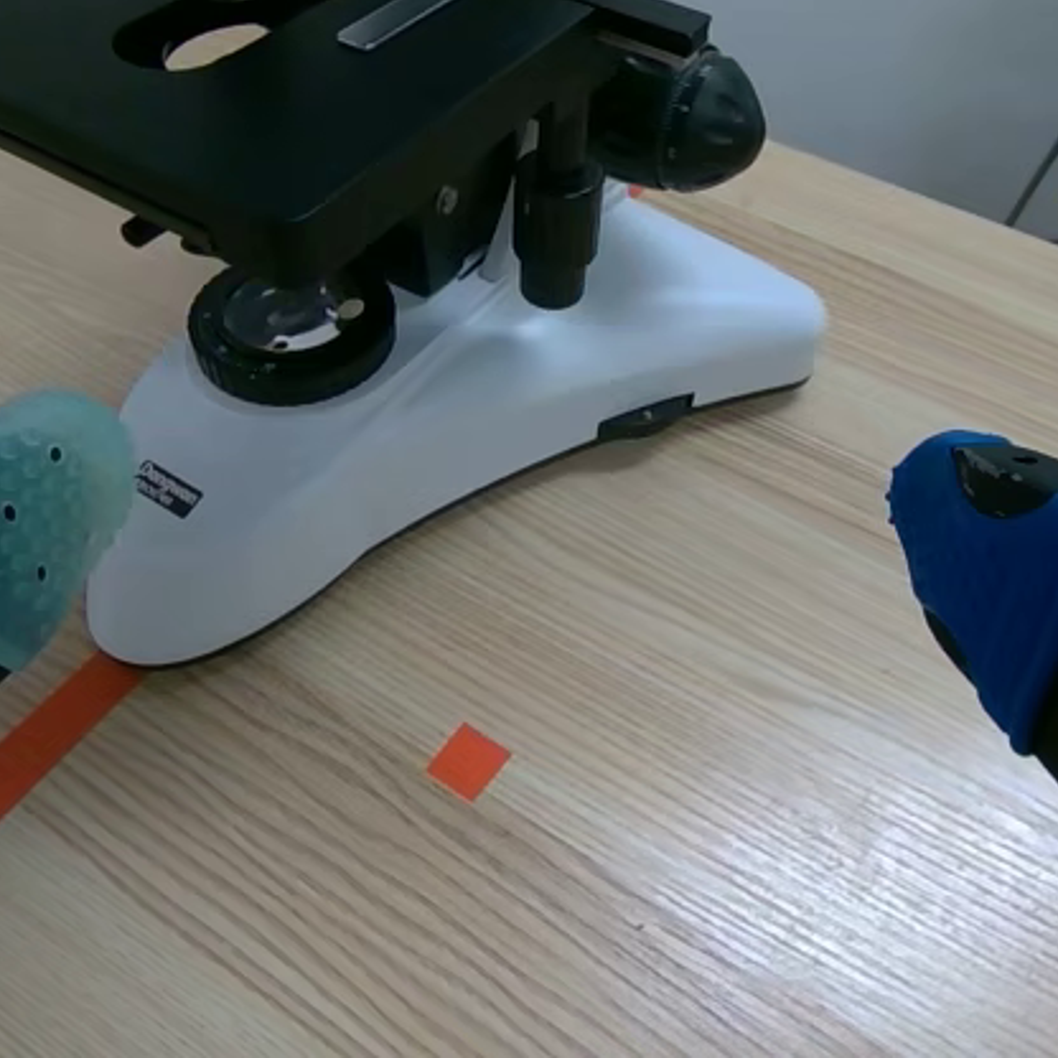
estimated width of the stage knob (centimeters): 2.5
